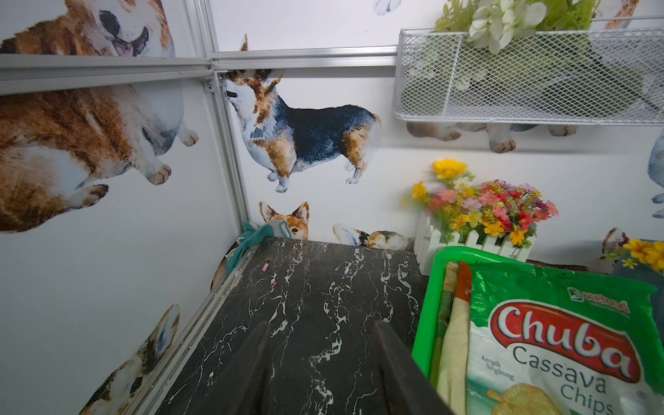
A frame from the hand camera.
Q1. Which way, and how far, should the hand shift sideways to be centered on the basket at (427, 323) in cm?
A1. Right 14.9cm.

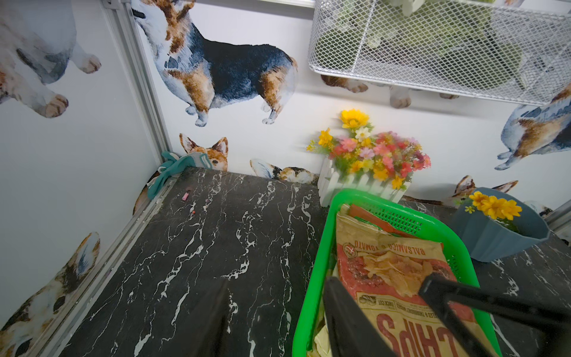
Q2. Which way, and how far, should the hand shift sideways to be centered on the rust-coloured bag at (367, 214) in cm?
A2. Right 19.8cm.

